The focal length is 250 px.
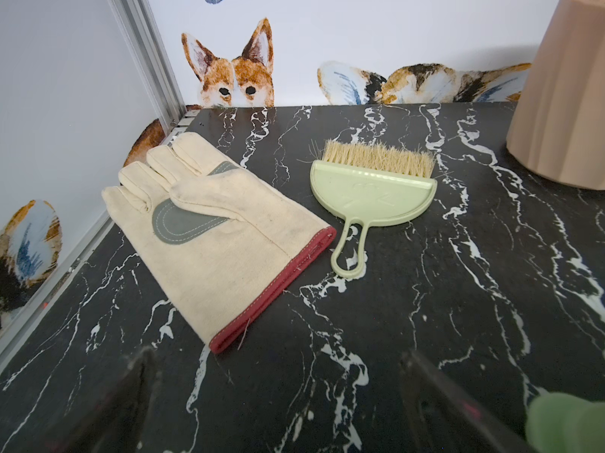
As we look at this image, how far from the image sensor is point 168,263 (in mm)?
204

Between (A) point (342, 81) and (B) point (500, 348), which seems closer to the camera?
(B) point (500, 348)

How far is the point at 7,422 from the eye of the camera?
0.471ft

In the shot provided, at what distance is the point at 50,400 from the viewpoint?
0.151m

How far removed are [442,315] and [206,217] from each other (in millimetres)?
203

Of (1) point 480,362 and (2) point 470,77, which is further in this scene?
(2) point 470,77

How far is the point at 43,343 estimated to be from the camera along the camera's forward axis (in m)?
0.174

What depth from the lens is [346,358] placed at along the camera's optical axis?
0.165 m

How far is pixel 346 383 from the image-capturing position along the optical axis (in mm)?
156

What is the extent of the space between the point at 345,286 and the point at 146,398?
14.1 centimetres

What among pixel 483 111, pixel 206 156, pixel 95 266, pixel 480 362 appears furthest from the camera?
pixel 483 111

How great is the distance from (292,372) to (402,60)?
0.393 meters

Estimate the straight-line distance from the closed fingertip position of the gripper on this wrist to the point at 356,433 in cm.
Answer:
8.1

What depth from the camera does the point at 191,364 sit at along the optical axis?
163mm

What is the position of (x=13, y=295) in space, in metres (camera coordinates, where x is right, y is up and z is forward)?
(-0.293, -0.066, 0.231)

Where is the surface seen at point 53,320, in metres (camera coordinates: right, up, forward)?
(-0.198, -0.070, 0.185)

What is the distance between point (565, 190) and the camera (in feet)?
0.819

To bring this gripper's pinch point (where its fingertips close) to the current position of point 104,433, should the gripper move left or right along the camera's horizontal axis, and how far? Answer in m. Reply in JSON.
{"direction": "left", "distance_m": 0.044}

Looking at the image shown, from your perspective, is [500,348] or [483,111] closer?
[500,348]

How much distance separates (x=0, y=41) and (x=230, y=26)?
25.3 cm

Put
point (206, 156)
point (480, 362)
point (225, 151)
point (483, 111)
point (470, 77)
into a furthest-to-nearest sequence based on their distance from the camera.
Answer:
point (470, 77), point (483, 111), point (225, 151), point (206, 156), point (480, 362)

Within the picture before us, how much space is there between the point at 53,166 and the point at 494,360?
433 mm

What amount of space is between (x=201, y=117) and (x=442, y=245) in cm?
36.2

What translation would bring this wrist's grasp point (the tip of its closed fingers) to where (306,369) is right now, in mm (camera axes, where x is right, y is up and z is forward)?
(11, -35, 65)

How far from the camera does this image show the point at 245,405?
149 mm

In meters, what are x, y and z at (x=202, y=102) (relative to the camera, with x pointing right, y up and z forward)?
(-0.180, 0.208, 0.433)

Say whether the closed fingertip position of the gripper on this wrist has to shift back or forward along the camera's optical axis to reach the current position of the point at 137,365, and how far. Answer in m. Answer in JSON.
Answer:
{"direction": "back", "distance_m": 0.017}
